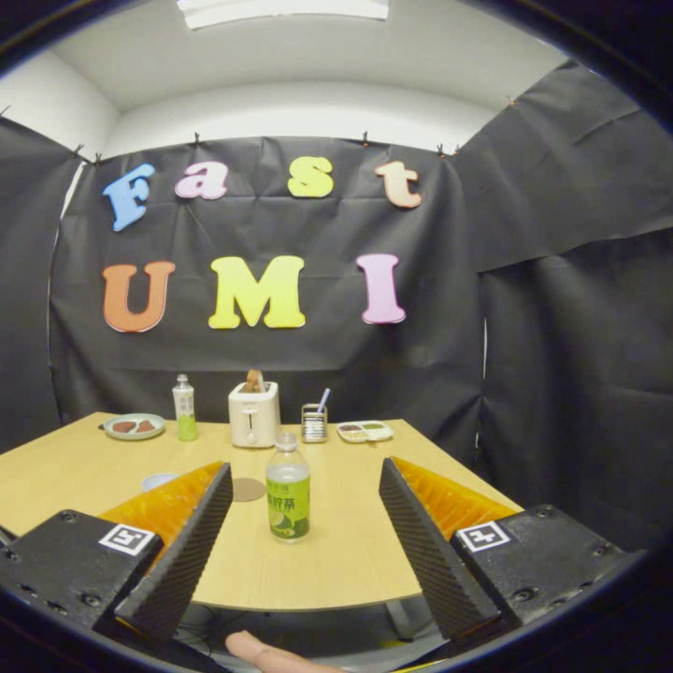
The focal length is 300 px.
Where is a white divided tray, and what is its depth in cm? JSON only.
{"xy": [364, 431], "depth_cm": 83.3}
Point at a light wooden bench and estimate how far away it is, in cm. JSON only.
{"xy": [345, 561], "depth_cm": 29.6}
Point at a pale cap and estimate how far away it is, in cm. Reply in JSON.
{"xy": [288, 441], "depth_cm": 36.5}
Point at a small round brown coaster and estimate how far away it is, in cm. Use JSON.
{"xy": [249, 489], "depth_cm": 51.7}
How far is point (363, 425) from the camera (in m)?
0.889
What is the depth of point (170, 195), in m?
1.046
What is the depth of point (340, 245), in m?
1.081
